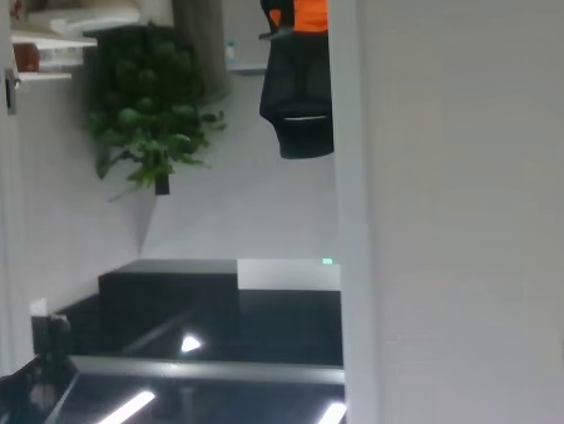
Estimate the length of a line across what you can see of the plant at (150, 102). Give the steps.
True size ≈ 79.2 cm
Opposite edges: (84, 119), (204, 90)
Size in the image = √((204 - 84)² + (119 - 90)²) = 123 px
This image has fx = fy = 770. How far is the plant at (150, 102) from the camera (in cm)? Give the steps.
Depth = focal length × true size / size in the image = 770 × 79.2 / 123 = 495.8 cm
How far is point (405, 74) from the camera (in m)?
1.609
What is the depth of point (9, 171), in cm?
204.1
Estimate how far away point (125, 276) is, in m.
5.187
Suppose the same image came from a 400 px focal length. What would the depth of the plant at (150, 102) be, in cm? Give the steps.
Depth = focal length × true size / size in the image = 400 × 79.2 / 123 = 257.6 cm
